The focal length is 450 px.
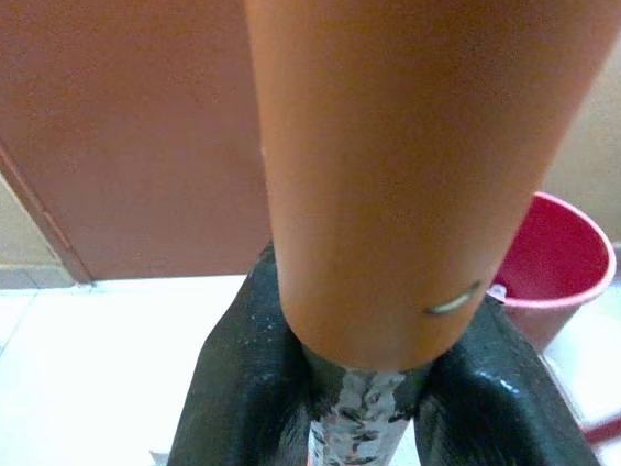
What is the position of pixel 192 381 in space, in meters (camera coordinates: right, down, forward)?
(-0.016, 0.021, 0.062)

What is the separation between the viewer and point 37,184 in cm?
86.6

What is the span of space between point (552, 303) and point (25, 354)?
3.260ft

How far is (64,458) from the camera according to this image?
77.8 cm

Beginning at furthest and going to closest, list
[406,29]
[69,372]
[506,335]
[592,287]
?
1. [69,372]
2. [592,287]
3. [506,335]
4. [406,29]

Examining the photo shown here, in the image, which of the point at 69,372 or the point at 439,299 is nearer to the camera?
the point at 439,299

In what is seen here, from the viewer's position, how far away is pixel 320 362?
0.207 feet

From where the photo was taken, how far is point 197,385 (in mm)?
61

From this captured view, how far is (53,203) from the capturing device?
0.896m

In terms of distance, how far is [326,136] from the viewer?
50 millimetres

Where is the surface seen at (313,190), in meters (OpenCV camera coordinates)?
(0.000, -0.005, 0.056)

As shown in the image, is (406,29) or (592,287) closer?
(406,29)

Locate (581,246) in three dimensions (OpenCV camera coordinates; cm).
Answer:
(45.2, 2.3, 73.7)

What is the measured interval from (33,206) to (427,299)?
3.335 feet

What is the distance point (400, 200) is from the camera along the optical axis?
0.169 ft

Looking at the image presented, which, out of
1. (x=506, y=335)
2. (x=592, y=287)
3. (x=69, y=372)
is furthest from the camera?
(x=69, y=372)

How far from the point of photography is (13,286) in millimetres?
1065

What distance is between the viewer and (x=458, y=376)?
62 millimetres

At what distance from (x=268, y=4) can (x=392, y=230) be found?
29mm

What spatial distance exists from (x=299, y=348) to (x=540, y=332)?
0.714 metres

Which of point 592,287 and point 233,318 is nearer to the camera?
point 233,318

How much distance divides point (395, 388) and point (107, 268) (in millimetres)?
1081
